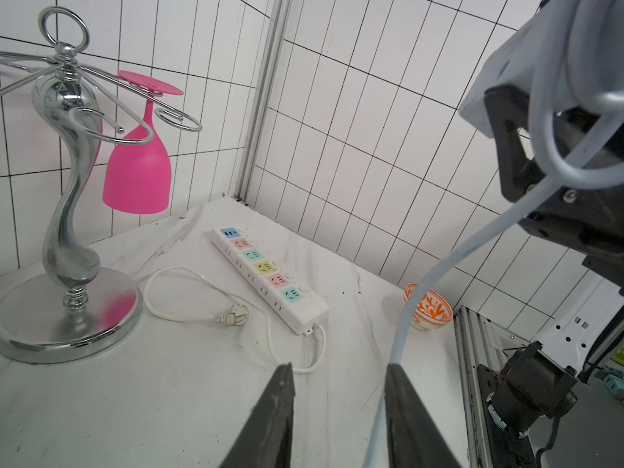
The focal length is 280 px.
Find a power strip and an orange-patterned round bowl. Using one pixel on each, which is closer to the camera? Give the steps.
Power strip: pixel (292, 299), depth ≈ 51.5 cm
Orange-patterned round bowl: pixel (433, 313), depth ≈ 64.6 cm
Comparison: 51.5 < 64.6
Answer: power strip
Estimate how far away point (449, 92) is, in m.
0.636
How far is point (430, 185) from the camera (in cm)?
70.2
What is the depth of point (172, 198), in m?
0.644
